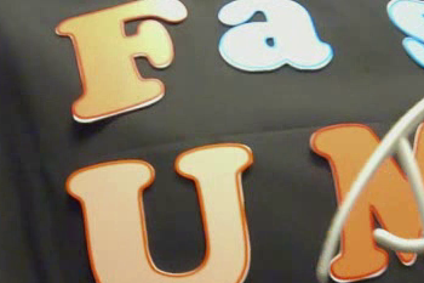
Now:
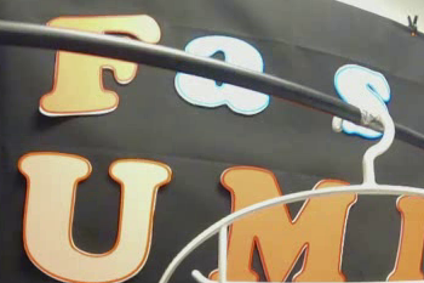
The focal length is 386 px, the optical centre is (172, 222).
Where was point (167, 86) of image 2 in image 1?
[214, 59]
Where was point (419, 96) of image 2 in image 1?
out of view
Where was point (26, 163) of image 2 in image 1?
[75, 183]
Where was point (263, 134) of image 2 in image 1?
[339, 87]
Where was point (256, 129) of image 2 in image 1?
[329, 83]
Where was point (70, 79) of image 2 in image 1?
[100, 77]
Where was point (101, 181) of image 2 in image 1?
[169, 183]
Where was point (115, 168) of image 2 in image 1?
[182, 163]
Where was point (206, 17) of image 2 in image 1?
out of view
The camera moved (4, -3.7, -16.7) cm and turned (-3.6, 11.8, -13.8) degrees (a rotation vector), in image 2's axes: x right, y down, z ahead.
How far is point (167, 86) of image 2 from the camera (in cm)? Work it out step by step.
In image 1: (214, 59)
Lens distortion: too large to triangulate
Estimated depth ~ 86.7 cm
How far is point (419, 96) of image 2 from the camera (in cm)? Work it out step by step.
In image 1: out of view, so can't triangulate
Estimated depth ~ 96.4 cm
